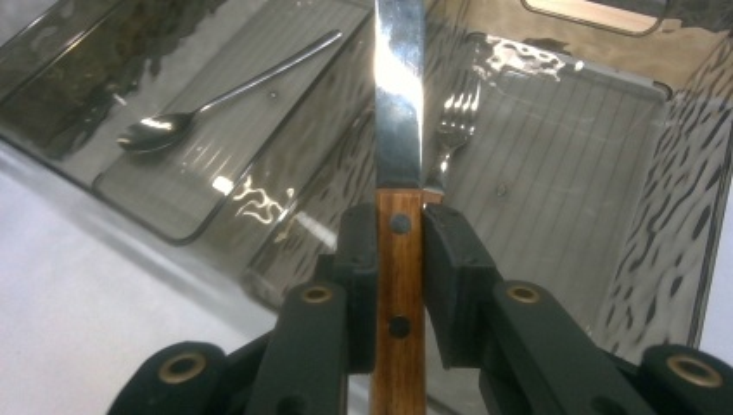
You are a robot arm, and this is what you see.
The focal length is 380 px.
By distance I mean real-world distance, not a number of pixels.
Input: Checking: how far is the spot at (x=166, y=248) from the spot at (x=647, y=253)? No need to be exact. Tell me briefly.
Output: I'd say 0.27m.
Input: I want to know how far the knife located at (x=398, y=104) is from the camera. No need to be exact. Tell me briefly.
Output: I'd estimate 0.09m.
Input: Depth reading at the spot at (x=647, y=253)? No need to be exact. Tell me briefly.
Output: Around 0.18m.
